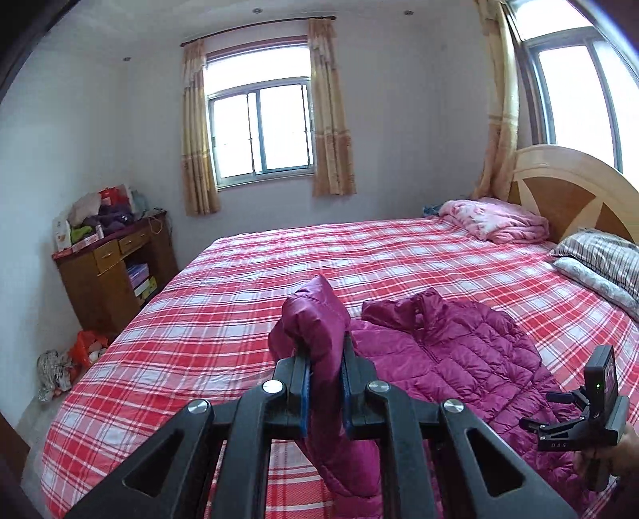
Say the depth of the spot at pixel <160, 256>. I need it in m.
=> The camera is 1.913 m from the spot at pixel <160, 256>.
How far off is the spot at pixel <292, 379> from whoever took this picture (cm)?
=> It's about 7.6 cm away.
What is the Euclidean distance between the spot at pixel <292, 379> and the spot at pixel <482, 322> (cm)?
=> That's roughly 48.3 cm.
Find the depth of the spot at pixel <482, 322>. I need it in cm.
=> Approximately 41.5 cm.
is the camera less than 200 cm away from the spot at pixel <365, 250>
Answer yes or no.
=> Yes
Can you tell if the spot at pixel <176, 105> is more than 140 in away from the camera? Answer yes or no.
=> No
